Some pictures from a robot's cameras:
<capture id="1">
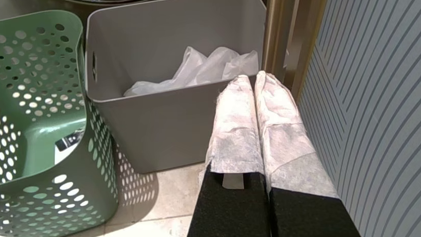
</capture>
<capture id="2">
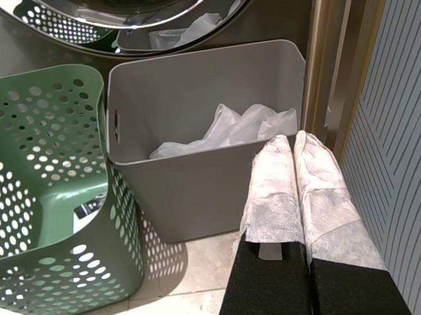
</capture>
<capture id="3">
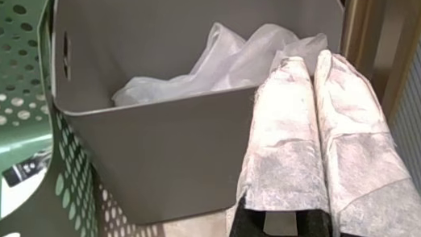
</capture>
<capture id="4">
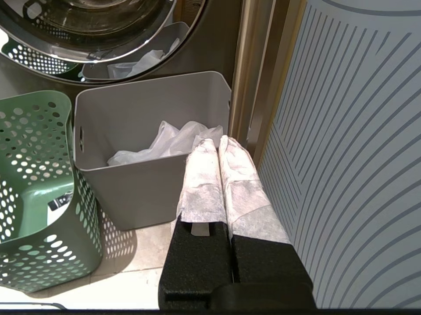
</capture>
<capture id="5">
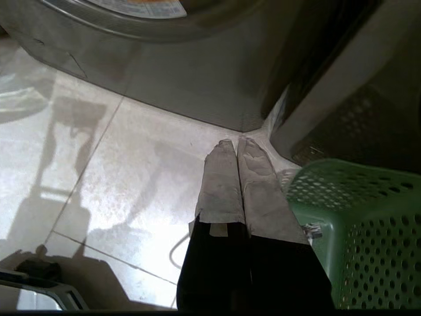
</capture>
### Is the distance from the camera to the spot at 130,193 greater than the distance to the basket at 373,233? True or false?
true

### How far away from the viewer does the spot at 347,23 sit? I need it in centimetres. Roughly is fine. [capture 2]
26

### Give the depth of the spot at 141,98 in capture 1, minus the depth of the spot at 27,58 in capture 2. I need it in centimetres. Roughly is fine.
-22

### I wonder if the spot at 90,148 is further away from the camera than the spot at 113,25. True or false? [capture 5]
true

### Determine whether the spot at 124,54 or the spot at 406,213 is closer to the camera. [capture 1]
spot at 406,213

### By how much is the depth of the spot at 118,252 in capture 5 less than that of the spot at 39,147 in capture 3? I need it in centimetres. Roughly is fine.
22

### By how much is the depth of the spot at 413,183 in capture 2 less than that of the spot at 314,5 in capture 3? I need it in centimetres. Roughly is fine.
47

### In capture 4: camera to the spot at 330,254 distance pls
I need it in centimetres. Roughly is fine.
29

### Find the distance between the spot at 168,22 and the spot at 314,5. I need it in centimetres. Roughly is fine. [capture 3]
22

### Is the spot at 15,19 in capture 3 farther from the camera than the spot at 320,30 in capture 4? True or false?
true

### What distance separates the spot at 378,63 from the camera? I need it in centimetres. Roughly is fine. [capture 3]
37

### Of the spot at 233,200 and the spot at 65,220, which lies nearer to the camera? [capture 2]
spot at 233,200

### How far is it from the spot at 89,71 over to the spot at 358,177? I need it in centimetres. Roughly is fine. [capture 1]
45

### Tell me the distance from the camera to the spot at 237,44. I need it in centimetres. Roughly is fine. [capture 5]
42

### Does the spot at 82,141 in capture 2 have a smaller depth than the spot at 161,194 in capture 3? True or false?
false

